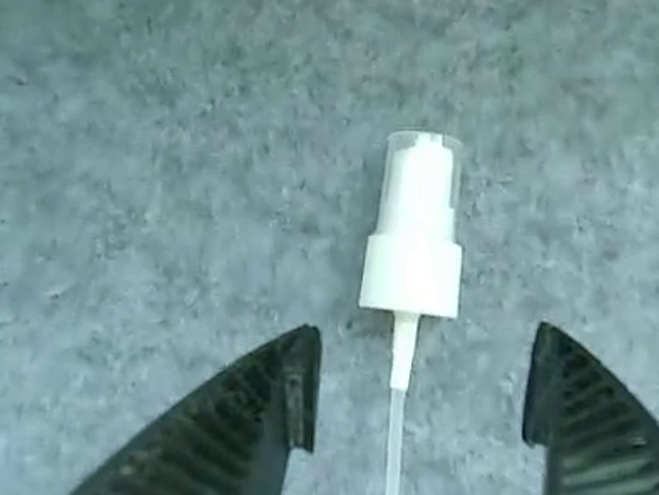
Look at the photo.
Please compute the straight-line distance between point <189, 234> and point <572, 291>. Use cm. About 9.5 centimeters
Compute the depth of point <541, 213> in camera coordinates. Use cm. About 18.0 centimeters
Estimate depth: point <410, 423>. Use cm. About 18.3 centimeters
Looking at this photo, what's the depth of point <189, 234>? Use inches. About 7.5 inches
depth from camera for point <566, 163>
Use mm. About 180 millimeters
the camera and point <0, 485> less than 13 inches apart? Yes
